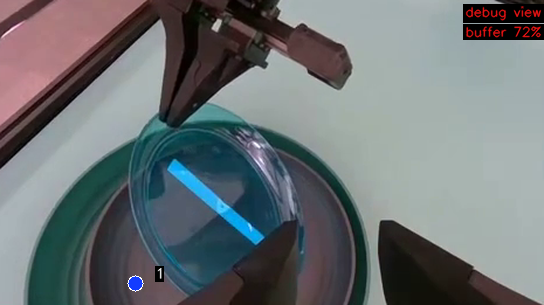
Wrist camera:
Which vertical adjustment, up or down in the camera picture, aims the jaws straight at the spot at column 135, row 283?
Down
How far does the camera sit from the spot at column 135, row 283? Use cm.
26.3cm
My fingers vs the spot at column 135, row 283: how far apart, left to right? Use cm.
Left by 12.7cm
